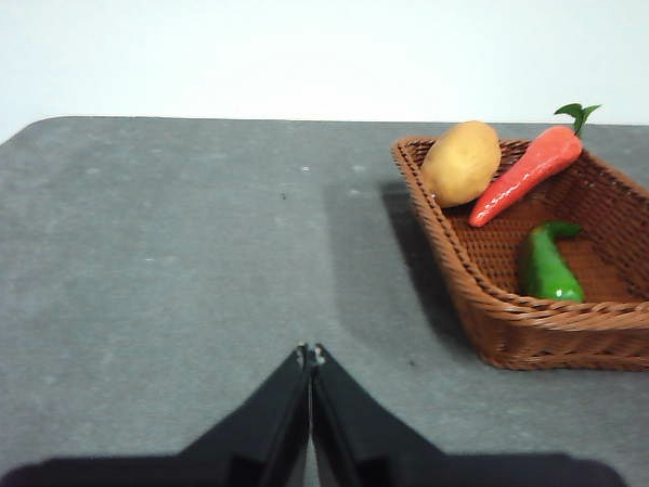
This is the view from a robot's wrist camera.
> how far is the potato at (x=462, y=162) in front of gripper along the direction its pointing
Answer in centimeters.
31
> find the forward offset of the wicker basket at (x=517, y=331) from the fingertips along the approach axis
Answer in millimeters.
128
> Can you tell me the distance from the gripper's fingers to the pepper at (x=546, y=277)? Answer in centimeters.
25
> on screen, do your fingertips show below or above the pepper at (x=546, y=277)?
below
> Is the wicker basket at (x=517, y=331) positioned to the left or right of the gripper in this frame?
right
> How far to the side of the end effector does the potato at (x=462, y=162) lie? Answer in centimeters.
right: 13
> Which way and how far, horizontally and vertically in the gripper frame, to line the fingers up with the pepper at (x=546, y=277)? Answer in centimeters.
right: 16, then down: 5
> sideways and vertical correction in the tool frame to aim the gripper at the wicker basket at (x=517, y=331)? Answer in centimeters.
right: 11, then down: 6
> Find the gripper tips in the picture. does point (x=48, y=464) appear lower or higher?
lower
